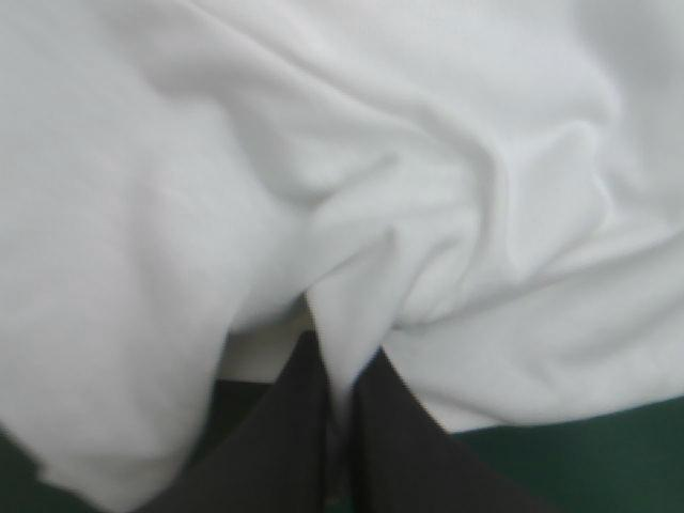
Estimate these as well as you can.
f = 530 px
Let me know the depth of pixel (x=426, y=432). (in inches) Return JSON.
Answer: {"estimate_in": 3.1}
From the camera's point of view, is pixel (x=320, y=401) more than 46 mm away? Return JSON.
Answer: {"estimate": true}
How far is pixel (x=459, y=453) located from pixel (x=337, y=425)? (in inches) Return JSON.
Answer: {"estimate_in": 1.4}
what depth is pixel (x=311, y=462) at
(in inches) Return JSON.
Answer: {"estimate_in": 2.7}
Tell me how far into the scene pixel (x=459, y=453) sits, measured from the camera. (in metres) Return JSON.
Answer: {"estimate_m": 0.072}
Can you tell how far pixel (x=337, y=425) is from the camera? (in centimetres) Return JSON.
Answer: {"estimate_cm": 10.4}
